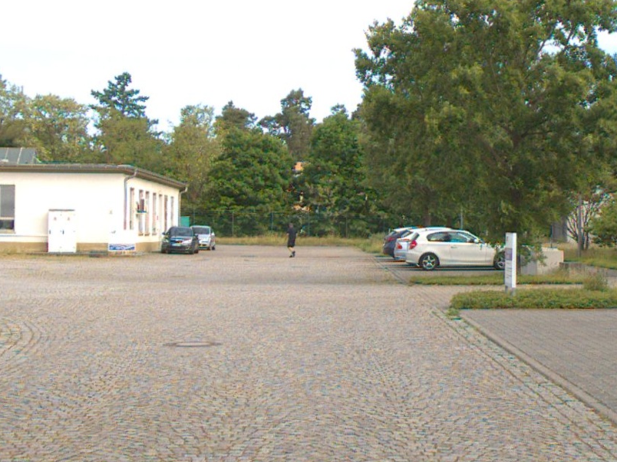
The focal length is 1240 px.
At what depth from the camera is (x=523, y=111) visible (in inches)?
1287

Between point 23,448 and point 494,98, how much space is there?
24.9 m

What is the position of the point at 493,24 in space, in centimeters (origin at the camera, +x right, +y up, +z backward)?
(466, 499, -3115)

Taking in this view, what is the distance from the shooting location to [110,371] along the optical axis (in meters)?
13.4

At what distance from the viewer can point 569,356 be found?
47.8 feet

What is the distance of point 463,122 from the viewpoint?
103 feet

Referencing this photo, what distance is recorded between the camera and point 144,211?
65883 mm

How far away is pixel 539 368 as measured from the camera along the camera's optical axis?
13671 millimetres

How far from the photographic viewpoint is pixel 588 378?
12.5m

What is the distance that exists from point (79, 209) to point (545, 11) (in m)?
35.0

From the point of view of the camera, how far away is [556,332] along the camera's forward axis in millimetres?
17816

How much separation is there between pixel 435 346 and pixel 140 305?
10571 mm

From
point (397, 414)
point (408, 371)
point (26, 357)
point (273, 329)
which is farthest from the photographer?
point (273, 329)

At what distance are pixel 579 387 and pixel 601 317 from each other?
904cm

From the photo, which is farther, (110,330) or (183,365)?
(110,330)

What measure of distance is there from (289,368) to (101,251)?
49427 millimetres

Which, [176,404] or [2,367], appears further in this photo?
[2,367]

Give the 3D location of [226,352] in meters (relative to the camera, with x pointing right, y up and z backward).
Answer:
(-1.03, -1.45, -15.45)

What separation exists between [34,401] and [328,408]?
8.60 ft

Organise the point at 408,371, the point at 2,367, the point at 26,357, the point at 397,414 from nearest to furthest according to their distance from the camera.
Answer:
the point at 397,414
the point at 408,371
the point at 2,367
the point at 26,357

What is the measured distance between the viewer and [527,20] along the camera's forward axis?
32034 mm

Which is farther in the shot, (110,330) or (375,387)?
(110,330)

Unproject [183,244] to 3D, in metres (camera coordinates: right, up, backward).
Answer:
(-6.74, -0.68, -67.62)
